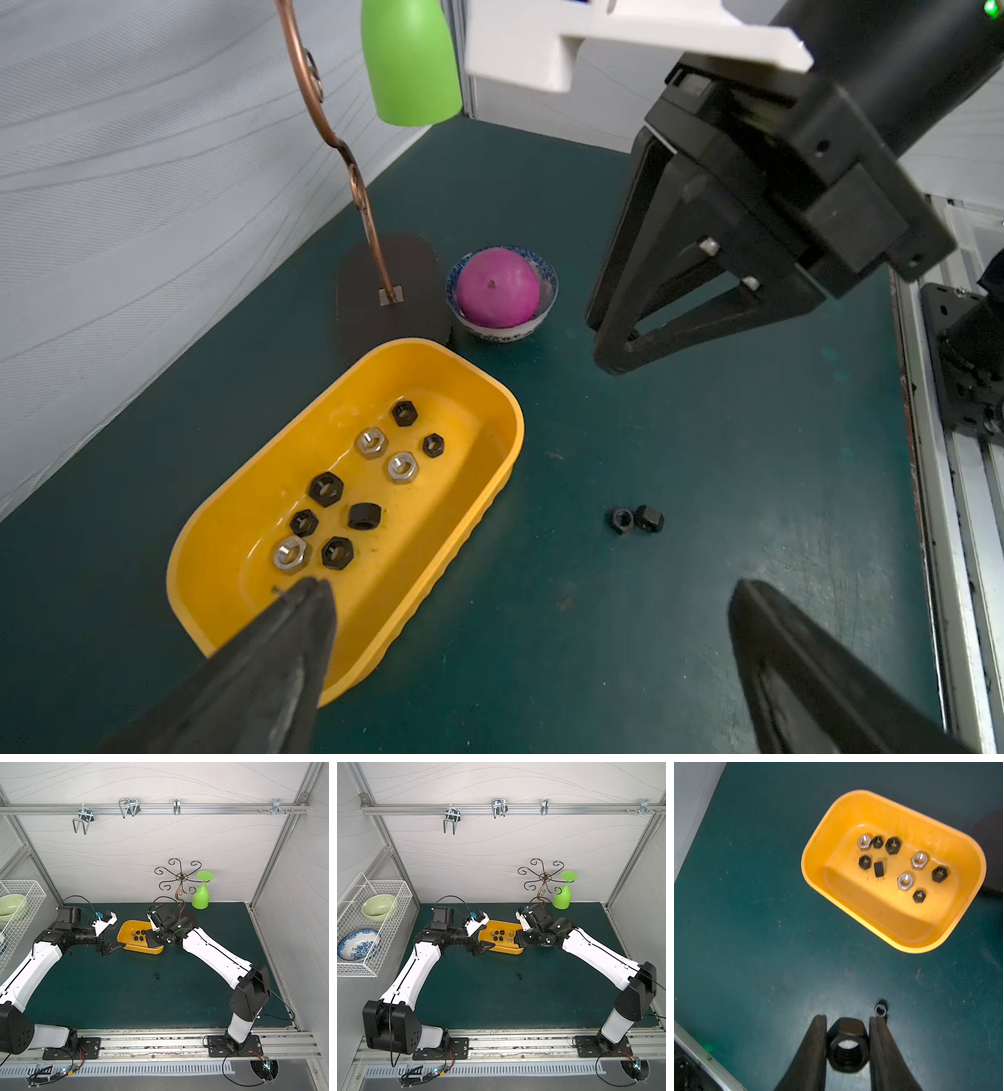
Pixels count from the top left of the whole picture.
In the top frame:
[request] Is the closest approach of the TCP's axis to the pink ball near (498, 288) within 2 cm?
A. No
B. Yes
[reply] A
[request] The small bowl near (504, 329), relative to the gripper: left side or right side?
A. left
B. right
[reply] A
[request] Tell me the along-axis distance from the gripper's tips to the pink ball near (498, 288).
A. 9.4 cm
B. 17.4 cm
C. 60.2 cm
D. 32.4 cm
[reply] D
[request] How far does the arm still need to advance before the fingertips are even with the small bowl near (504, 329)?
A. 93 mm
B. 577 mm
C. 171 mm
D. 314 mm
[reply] D
